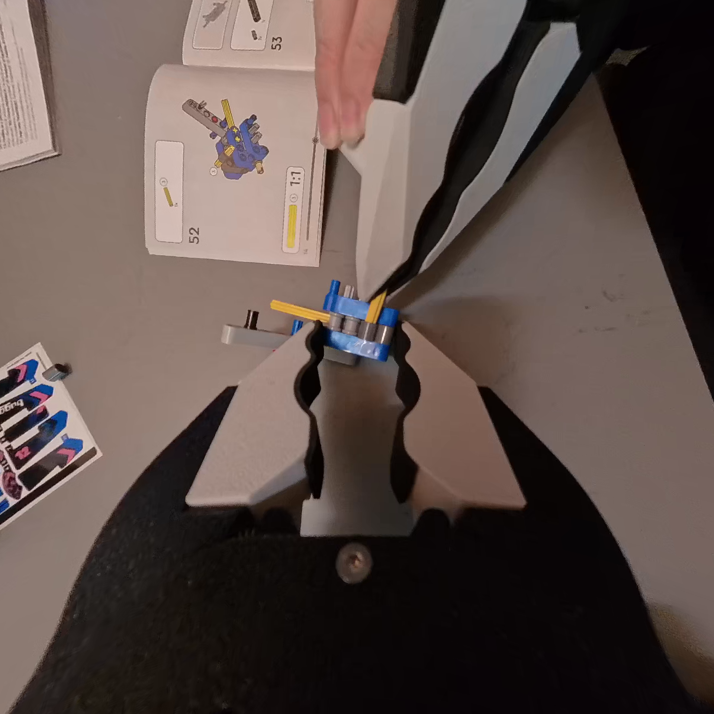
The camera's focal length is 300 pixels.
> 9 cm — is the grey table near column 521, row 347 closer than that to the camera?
no
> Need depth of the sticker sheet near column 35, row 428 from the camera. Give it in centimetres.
16.8 cm
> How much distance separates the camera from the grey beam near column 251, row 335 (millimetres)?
135 mm
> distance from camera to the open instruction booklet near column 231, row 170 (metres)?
0.172 m
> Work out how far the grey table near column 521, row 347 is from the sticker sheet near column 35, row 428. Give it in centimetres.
27.4 cm
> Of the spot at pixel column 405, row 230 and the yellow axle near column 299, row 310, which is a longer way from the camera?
the yellow axle near column 299, row 310
